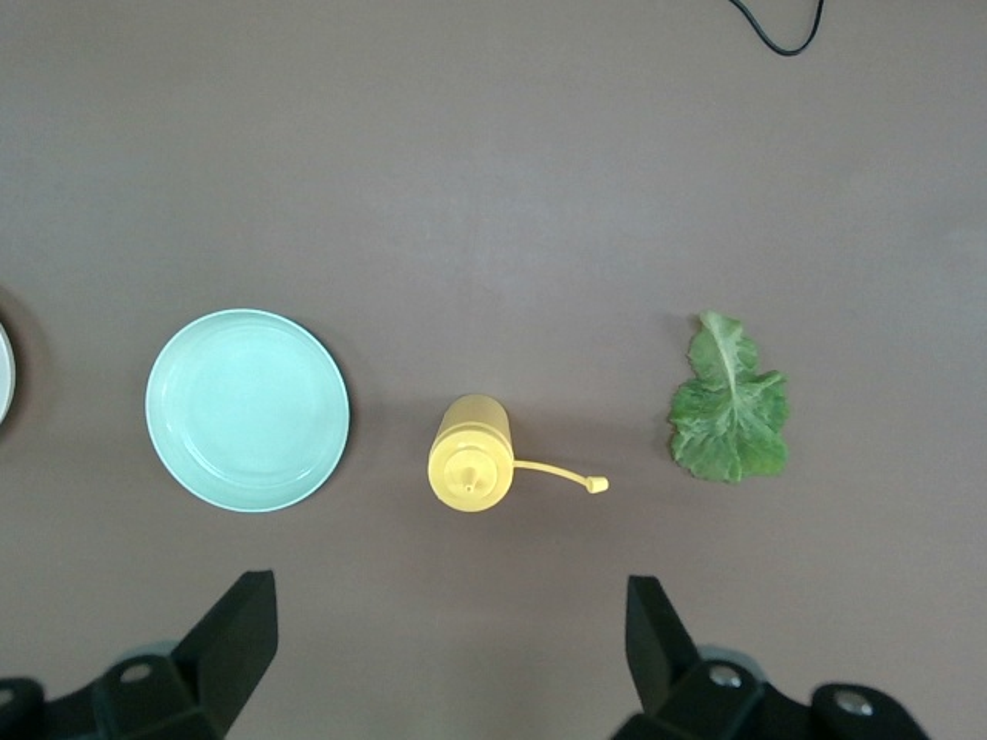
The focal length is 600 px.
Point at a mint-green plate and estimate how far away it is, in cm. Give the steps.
Position in the image: (249, 404)
Endpoints: (145, 410), (349, 410)
Apparent size = 349 - 145 = 204 px
True size ~ 19.8 cm
Depth = focal length * true size / apparent size = 600 * 19.8 / 204 = 58.2 cm
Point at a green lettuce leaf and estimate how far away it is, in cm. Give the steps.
Position in the image: (728, 417)
Endpoints: (728, 318), (728, 481)
Apparent size = 481 - 318 = 163 px
True size ~ 15.9 cm
Depth = focal length * true size / apparent size = 600 * 15.9 / 163 = 58.5 cm
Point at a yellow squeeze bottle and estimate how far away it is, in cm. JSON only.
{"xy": [471, 458], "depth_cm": 42.3}
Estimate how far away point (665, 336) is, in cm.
58.0
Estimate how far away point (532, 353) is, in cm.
58.4
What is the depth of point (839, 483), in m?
0.592
